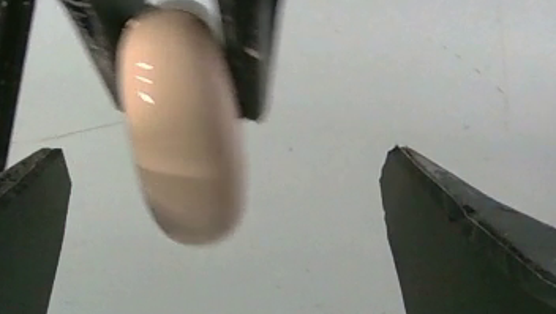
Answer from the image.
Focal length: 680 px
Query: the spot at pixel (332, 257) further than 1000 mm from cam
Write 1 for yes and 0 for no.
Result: 0
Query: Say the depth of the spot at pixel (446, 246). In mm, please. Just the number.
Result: 110
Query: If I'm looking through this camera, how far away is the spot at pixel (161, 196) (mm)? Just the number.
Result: 142
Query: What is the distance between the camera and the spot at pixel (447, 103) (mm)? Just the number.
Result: 450
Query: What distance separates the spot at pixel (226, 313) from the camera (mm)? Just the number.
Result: 411
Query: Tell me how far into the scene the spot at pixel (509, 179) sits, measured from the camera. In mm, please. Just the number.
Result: 449
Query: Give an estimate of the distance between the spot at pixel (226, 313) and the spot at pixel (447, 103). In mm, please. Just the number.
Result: 193
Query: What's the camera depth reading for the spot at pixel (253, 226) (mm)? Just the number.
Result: 420
